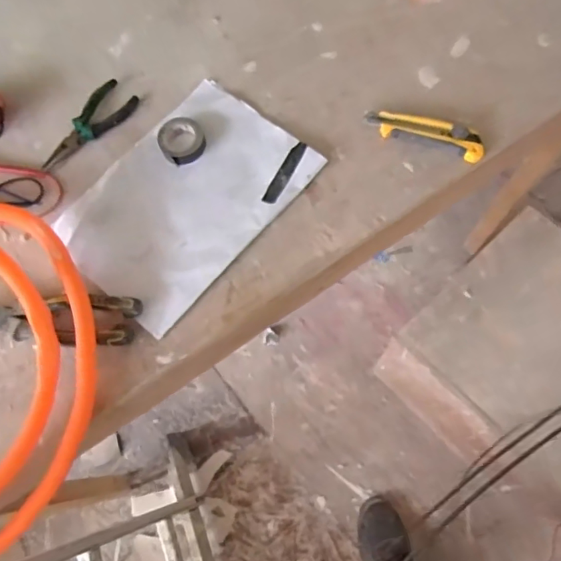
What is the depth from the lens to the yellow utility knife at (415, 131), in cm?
62.3
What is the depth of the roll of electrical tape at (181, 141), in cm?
63.2
